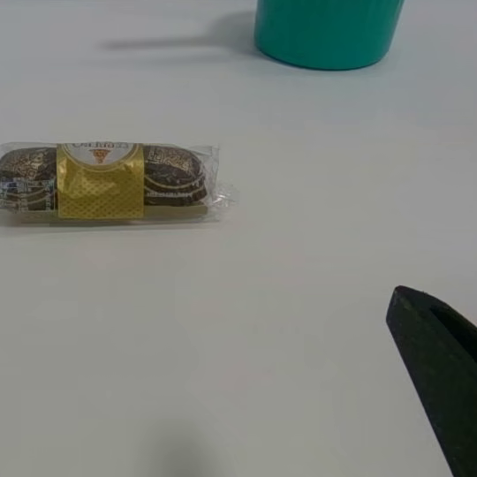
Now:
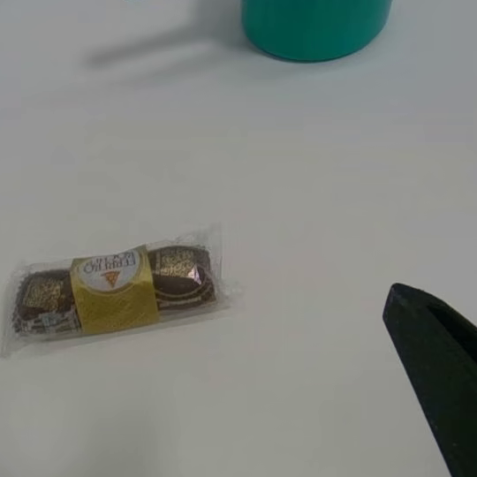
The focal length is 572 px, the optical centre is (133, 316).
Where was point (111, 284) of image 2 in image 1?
[99, 161]
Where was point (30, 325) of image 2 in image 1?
[2, 187]
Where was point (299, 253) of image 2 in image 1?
[297, 191]
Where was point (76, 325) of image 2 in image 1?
[52, 203]
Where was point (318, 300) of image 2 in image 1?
[314, 226]
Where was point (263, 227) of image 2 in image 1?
[261, 169]
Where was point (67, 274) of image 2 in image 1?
[53, 148]
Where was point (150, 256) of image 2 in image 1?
[144, 147]
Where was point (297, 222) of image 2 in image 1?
[296, 169]
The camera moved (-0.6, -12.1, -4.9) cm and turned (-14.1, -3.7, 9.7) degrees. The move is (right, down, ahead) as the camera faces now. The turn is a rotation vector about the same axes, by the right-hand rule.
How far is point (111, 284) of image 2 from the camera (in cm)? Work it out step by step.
In image 1: (99, 161)
Lens distortion: small
Corrected for the turn = (99, 161) rotated by (14.1, 3.7, -9.7) degrees = (93, 3)
Disparity in y = 3 - 284 = -281 px
Pixels from centre = 3 - 316 = -313 px
Depth = (focal length * move down - pixels from centre * move ahead) / disparity = (572 * (-12.1) - (-313) * (-4.9)) / (-281) = (-6921.2 - 1533.7) / (-281) = -8454.9 / (-281) = 30.1 cm
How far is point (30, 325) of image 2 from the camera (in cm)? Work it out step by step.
In image 1: (2, 187)
Lens distortion: small
Corrected for the turn = (2, 187) rotated by (14.1, 3.7, -9.7) degrees = (-3, 55)
Disparity in y = 55 - 325 = -270 px
Pixels from centre = 55 - 316 = -261 px
Depth = (focal length * move down - pixels from centre * move ahead) / disparity = (572 * (-12.1) - (-261) * (-4.9)) / (-270) = (-6921.2 - 1278.9) / (-270) = -8200.1 / (-270) = 30.4 cm
